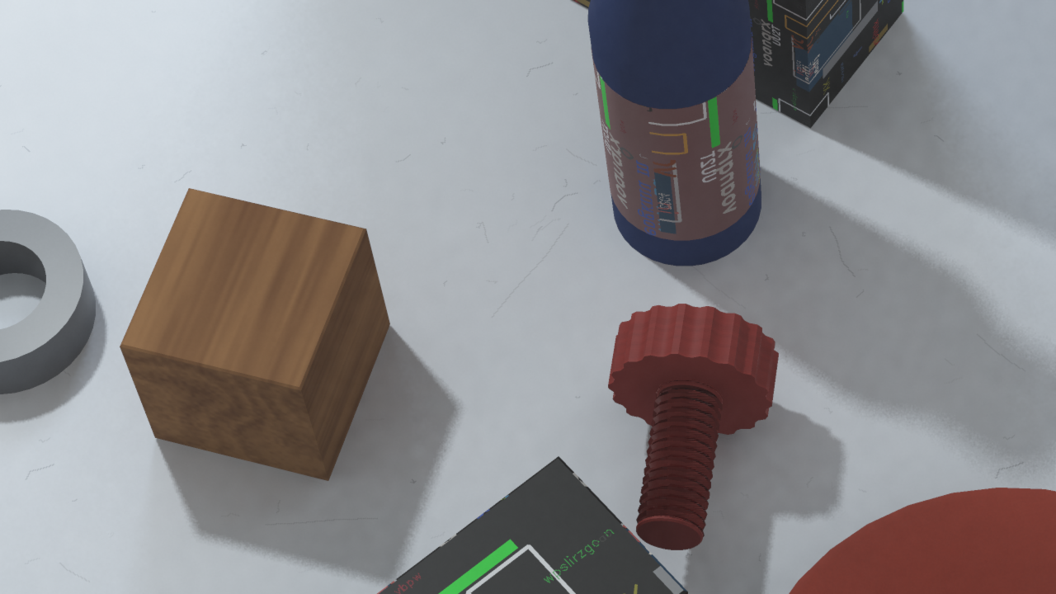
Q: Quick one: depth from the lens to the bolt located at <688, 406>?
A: It's about 0.983 metres away.
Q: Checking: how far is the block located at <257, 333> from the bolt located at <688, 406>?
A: roughly 0.125 metres
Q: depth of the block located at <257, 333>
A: 0.979 metres, roughly.
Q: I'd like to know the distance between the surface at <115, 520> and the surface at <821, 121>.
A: Estimated: 0.251 metres.
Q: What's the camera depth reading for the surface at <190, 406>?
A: Somewhere near 1.002 metres.
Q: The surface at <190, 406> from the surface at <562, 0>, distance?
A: About 0.195 metres, straight-line.
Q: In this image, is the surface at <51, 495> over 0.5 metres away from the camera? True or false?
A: true
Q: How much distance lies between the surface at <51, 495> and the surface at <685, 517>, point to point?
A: Somewhere around 0.196 metres.
